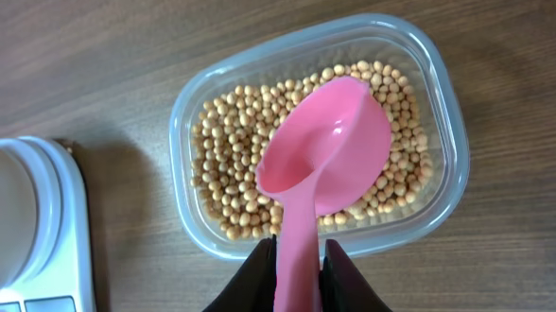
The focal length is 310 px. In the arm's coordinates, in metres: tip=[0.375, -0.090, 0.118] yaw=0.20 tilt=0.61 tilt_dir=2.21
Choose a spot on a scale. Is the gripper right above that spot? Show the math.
Scale: pixel (51, 287)
Spot straight below the gripper: (342, 219)
Offset right in the image: about -0.274 m
Offset up in the image: about -0.078 m
Image right, in the arm's axes = (cos(yaw), sin(yaw)) = (cos(0.20), sin(0.20)) = (0.980, 0.199)
Image up, in the arm's axes = (-sin(yaw), cos(yaw)) = (-0.199, 0.980)
Move = offset right * image right + offset up * image up = -0.274 * (0.980, 0.199) + (-0.078) * (-0.199, 0.980) = (-0.253, -0.131) m
New position = tip + move = (0.375, -0.090) + (-0.253, -0.131) = (0.122, -0.221) m
Distance to move = sqrt((-0.253)^2 + (-0.131)^2) = 0.285 m
Lined up (within 0.02 m)? 0.285 >= 0.02, so no
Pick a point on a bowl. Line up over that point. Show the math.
Bowl: pixel (364, 37)
Spot straight below the gripper: (342, 219)
Offset right in the image: about 0.017 m
Offset up in the image: about 0.098 m
Image right, in the arm's axes = (cos(yaw), sin(yaw)) = (cos(0.20), sin(0.20)) = (0.980, 0.199)
Image up, in the arm's axes = (-sin(yaw), cos(yaw)) = (-0.199, 0.980)
Move = offset right * image right + offset up * image up = 0.017 * (0.980, 0.199) + 0.098 * (-0.199, 0.980) = (-0.003, 0.099) m
New position = tip + move = (0.375, -0.090) + (-0.003, 0.099) = (0.372, 0.009) m
Distance to move = sqrt((-0.003)^2 + 0.099^2) = 0.099 m
Lined up before moving (within 0.02 m)? 0.099 >= 0.02, so no
